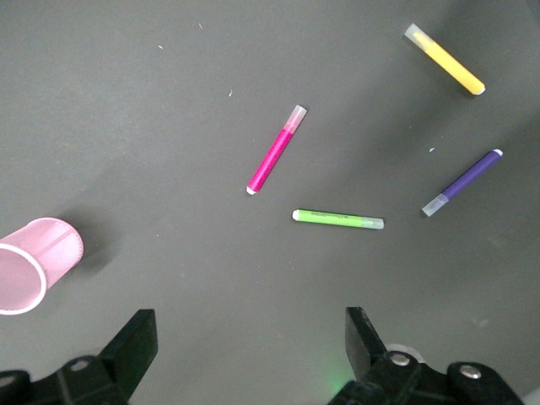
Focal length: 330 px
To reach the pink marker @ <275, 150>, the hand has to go right.
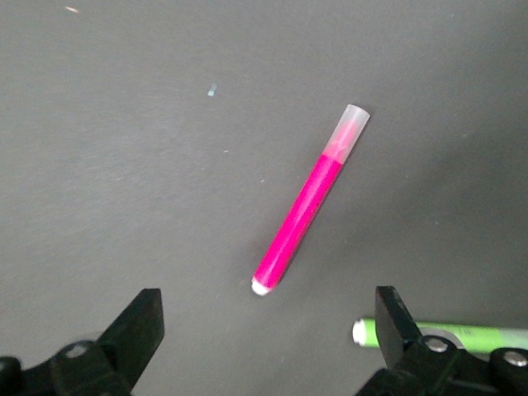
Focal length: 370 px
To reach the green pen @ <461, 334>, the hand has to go right.
